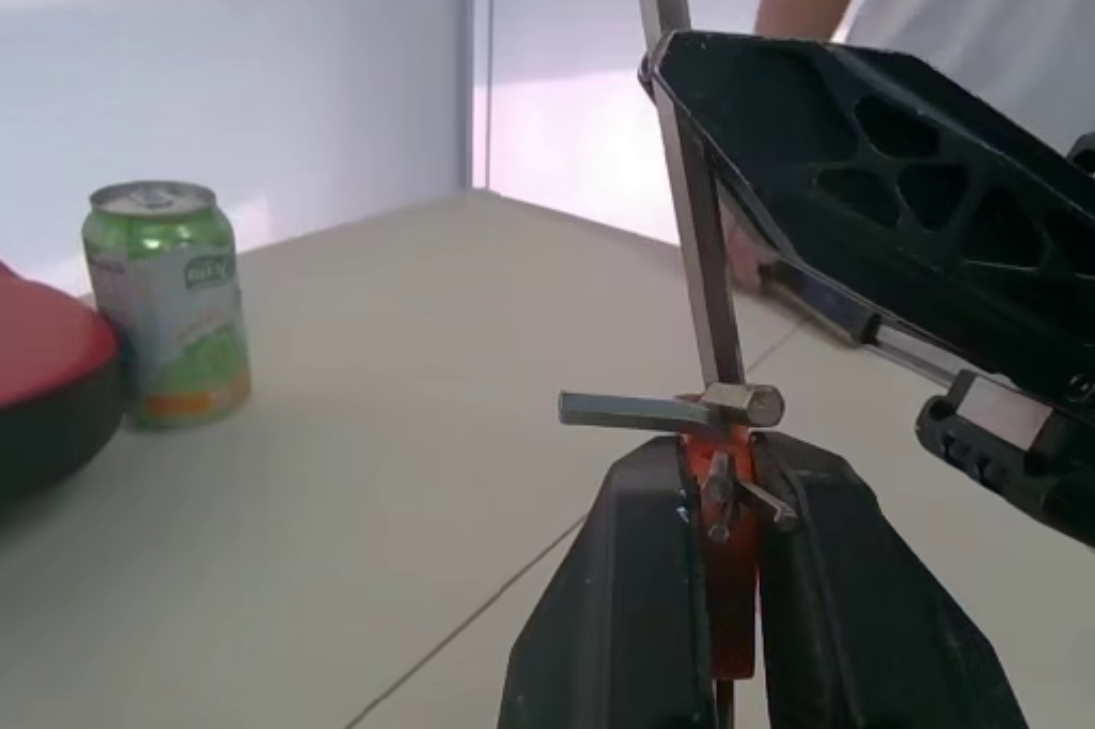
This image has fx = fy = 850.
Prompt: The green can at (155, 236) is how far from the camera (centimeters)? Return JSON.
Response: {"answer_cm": 39.7}

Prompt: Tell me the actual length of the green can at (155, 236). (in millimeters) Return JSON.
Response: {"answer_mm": 125}

